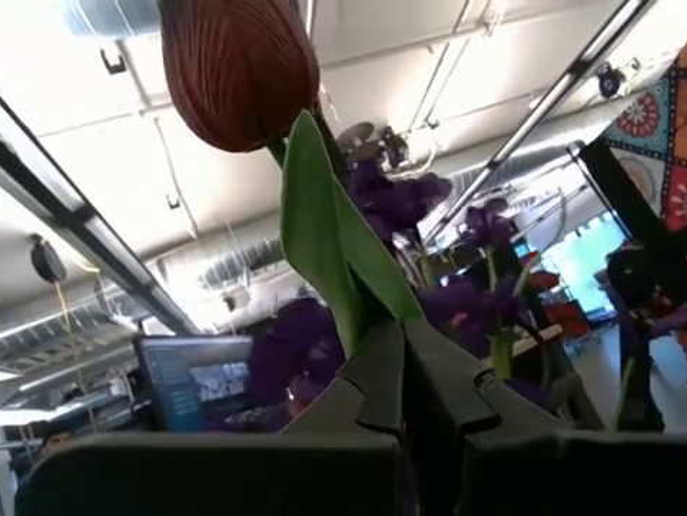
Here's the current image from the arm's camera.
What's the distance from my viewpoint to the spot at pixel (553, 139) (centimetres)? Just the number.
472.3

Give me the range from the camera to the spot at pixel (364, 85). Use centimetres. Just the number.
342.7

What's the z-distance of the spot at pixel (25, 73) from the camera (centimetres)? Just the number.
235.9

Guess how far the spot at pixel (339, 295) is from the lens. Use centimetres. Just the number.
11.4

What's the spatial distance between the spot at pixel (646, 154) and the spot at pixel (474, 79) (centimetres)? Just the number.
227.0

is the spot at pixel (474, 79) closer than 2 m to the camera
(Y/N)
N

